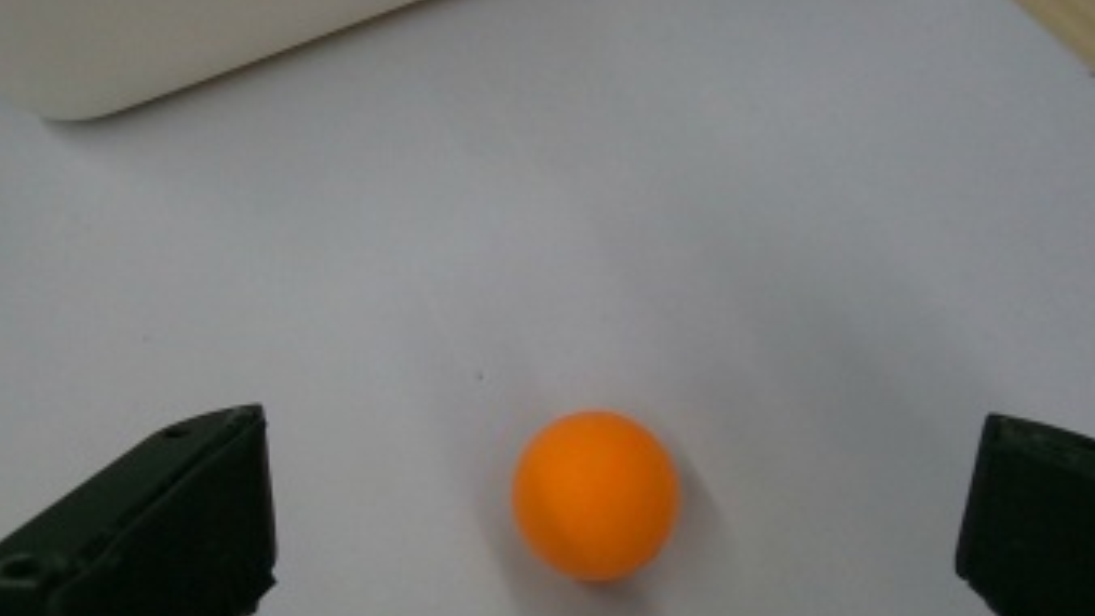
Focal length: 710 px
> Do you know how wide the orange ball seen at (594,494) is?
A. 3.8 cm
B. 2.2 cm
A
